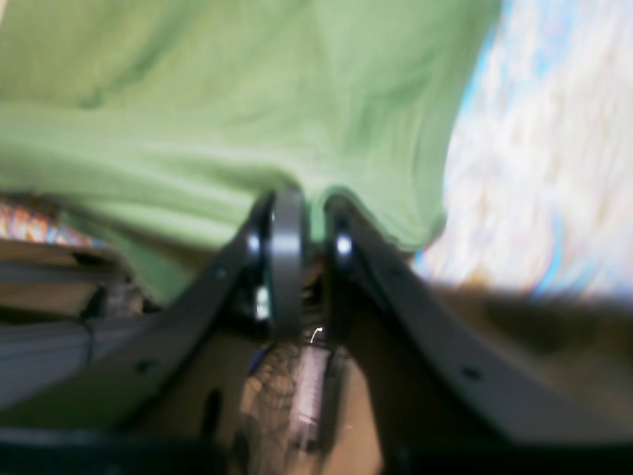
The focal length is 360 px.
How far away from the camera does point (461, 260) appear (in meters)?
0.247

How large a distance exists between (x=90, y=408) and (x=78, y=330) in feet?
1.223

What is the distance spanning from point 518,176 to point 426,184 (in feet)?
0.197

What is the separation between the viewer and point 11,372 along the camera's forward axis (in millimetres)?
292

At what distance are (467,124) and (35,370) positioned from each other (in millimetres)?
398

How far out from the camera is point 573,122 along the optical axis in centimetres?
23.1

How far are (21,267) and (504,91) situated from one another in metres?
1.259

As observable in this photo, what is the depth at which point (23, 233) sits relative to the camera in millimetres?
429

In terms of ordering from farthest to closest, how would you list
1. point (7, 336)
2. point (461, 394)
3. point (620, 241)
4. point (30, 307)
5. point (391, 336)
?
point (30, 307) > point (7, 336) > point (620, 241) > point (391, 336) > point (461, 394)

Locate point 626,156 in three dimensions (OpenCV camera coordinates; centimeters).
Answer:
(18.5, -4.9, 22.0)

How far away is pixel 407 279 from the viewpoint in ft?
0.268

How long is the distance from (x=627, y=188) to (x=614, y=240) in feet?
0.104

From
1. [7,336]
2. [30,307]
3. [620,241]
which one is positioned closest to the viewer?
[620,241]

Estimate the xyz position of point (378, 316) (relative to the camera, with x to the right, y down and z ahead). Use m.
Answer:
(0.013, 0.017, 0.078)

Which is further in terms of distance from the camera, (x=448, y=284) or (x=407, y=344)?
(x=448, y=284)

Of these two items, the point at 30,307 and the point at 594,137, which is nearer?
the point at 594,137

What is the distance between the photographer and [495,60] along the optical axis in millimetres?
250

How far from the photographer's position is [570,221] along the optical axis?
227 mm

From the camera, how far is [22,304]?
1.016 metres

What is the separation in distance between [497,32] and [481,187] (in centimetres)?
10.8

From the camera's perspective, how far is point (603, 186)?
0.731ft

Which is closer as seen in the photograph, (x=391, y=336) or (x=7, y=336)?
(x=391, y=336)

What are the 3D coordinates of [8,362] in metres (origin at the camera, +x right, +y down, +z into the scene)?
(-0.260, 0.106, 0.294)
